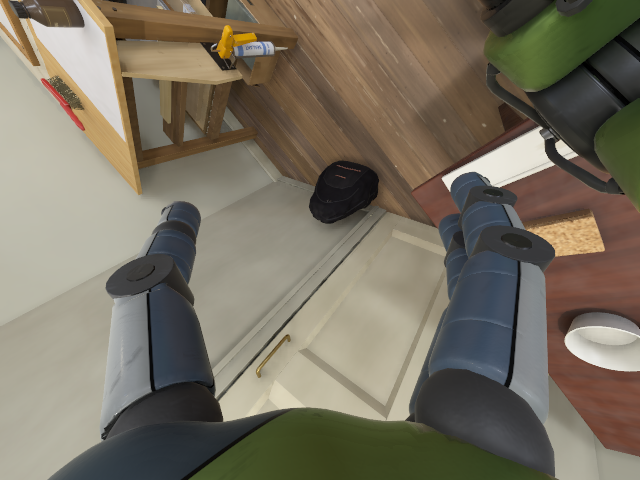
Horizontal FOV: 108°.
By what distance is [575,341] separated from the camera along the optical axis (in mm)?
447

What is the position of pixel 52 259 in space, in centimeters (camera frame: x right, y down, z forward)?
(-117.1, 8.5, 101.7)

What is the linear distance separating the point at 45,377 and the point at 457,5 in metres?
1.860

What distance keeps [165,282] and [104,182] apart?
1.599 m

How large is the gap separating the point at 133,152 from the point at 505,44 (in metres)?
1.246

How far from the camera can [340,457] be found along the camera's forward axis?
0.029 meters

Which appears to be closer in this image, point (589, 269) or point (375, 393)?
point (589, 269)

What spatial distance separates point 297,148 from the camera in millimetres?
1593

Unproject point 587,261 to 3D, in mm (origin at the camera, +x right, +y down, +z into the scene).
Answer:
(447, 36, 388)

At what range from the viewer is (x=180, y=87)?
3.416 ft

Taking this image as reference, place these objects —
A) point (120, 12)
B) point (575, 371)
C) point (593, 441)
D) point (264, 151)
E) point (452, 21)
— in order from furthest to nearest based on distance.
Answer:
1. point (264, 151)
2. point (452, 21)
3. point (120, 12)
4. point (593, 441)
5. point (575, 371)

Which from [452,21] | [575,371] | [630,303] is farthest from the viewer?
[452,21]

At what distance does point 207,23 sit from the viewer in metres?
0.867

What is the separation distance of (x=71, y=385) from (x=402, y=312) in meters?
1.128

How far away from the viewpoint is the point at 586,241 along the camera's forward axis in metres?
0.353

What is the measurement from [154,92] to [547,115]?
6.761 ft

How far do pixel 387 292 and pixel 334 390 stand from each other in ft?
1.448

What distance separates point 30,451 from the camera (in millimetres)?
608

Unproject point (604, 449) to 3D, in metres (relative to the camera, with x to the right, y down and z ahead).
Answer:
(0.720, 0.530, 0.588)

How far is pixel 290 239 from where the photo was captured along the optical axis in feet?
4.113

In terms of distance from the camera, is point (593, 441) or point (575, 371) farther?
point (593, 441)

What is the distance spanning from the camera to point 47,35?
31.98 inches

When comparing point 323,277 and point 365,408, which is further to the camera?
point 323,277
